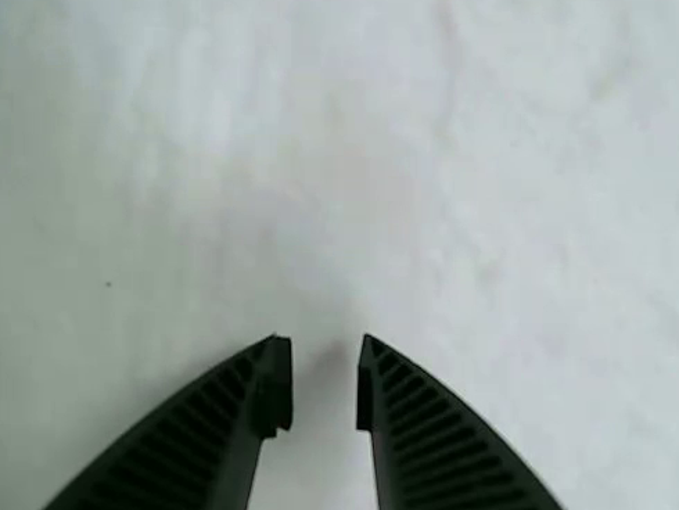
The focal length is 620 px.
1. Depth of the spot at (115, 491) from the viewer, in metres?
around 0.085 metres
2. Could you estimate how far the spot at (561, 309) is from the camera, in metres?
around 0.128 metres
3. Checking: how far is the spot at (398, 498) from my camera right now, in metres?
around 0.087 metres
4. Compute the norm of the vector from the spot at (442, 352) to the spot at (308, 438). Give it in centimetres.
around 3.4 centimetres
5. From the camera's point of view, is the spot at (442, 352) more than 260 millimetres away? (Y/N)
N
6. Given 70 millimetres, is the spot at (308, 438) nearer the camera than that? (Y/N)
N
